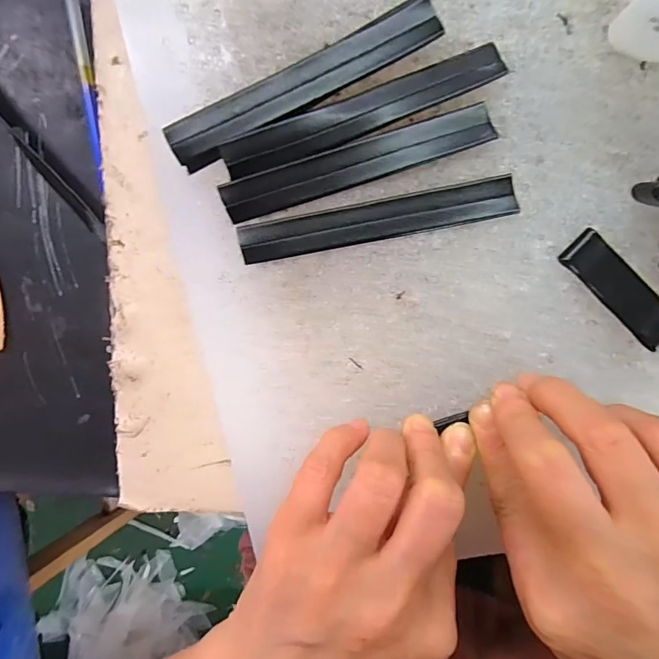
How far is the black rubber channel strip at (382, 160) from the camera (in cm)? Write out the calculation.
Opposite edges: (225, 206), (491, 121)
Physical size ~ 11.6 cm
Size in the image = sqrt((491 - 225)**2 + (206 - 121)**2) = 279 px
Focal length ~ 420 px
Depth = focal length * physical size / size in the image = 420 * 11.6 / 279 = 17.5 cm
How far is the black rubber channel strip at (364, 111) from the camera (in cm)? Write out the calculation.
Opposite edges: (227, 166), (502, 60)
Physical size ~ 12.0 cm
Size in the image = sqrt((502 - 227)**2 + (166 - 60)**2) = 295 px
Depth = focal length * physical size / size in the image = 420 * 12.0 / 295 = 17.1 cm
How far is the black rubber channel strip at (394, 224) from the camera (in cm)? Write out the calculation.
Opposite edges: (240, 247), (513, 193)
Physical size ~ 11.7 cm
Size in the image = sqrt((513 - 240)**2 + (247 - 193)**2) = 278 px
Depth = focal length * physical size / size in the image = 420 * 11.7 / 278 = 17.7 cm
